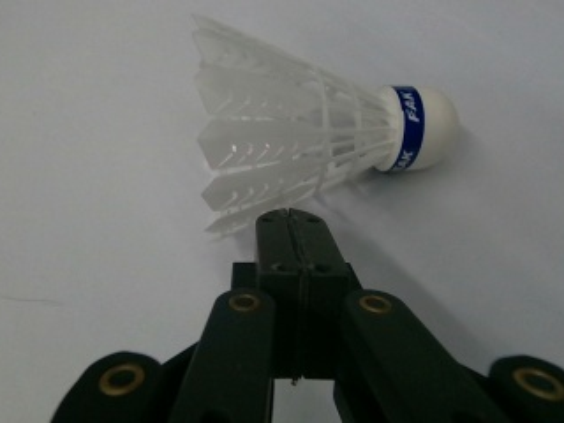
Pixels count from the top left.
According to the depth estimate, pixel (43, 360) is 4.9 inches from the camera.
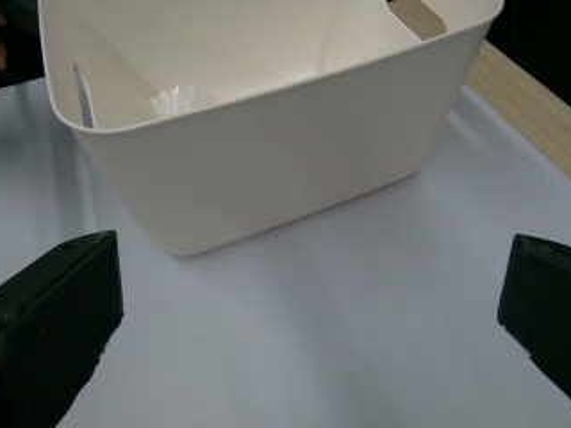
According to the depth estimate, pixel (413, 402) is 9.7 inches from the camera.
